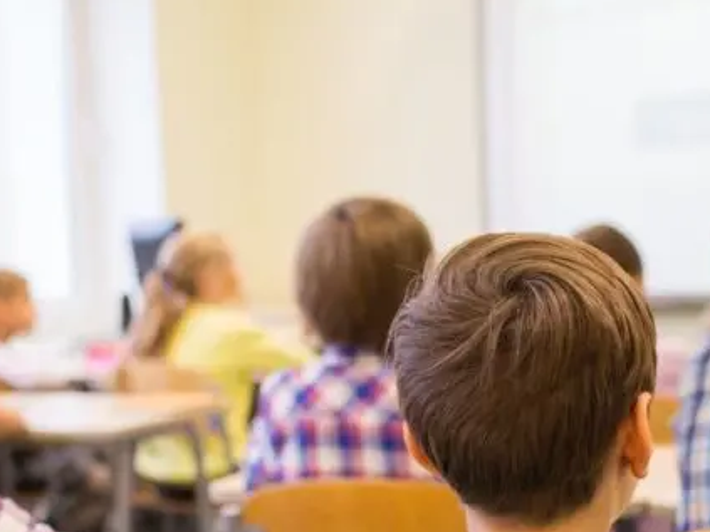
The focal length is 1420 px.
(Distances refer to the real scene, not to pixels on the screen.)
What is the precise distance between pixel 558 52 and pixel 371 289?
12.0 ft

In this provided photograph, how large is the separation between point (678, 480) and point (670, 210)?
3.43 m

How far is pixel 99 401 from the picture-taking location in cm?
389

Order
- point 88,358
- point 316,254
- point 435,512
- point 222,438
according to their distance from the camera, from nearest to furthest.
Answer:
point 435,512 → point 316,254 → point 222,438 → point 88,358

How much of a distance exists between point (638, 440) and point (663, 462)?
1.63m

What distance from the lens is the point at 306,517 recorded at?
204 cm

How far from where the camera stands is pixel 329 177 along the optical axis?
6356mm

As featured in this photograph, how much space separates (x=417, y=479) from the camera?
2.31 m

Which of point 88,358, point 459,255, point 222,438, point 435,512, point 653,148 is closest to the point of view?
point 459,255

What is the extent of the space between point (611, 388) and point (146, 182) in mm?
5267

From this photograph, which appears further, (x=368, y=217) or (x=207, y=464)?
(x=207, y=464)

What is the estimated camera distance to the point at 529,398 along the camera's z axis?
3.29 ft

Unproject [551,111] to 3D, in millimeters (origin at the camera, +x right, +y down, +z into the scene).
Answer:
(809, -637, 5862)

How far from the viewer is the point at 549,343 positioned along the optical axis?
0.99m

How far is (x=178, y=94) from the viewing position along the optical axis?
6194mm

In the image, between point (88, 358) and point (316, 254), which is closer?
point (316, 254)

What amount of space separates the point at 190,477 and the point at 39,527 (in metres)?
2.11

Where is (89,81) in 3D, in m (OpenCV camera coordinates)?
(-1.14, -0.80, 6.11)

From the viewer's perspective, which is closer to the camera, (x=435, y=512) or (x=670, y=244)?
(x=435, y=512)

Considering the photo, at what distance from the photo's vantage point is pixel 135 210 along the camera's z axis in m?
6.18

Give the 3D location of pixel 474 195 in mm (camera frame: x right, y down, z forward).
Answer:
(506, -300, 6043)

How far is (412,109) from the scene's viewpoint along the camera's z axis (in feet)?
20.1

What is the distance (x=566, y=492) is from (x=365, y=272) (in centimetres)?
133
